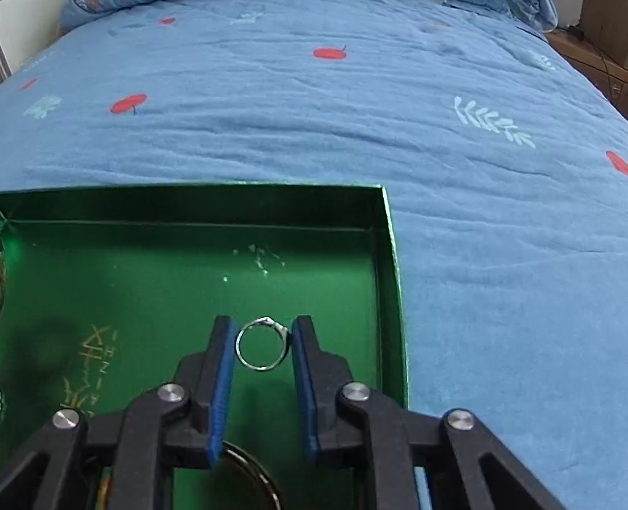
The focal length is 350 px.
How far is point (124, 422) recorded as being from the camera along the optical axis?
0.193 ft

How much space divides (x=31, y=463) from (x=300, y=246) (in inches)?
6.61

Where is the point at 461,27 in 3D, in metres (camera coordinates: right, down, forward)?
(0.309, -0.434, 0.536)

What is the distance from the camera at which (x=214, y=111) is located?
0.301m

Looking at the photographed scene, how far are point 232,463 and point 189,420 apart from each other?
77 mm

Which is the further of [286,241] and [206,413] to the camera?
[286,241]

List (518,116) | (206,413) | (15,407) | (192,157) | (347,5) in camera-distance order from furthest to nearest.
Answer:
(347,5) > (518,116) > (192,157) > (15,407) > (206,413)

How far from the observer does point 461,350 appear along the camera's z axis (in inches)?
6.39

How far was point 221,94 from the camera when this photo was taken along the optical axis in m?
0.322

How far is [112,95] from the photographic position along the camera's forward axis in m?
0.344

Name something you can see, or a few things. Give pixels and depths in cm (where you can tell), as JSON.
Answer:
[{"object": "blue quilt", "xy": [382, 106], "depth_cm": 30.9}, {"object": "thin silver ring", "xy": [262, 344]}]

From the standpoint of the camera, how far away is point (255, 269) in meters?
0.188

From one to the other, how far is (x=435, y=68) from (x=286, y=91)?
0.206 m

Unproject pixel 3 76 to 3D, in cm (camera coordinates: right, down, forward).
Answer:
(-115.4, -67.2, 79.0)

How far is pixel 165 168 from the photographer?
250 millimetres

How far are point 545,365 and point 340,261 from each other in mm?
132

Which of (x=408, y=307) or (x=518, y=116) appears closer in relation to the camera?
(x=408, y=307)

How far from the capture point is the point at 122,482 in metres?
0.043
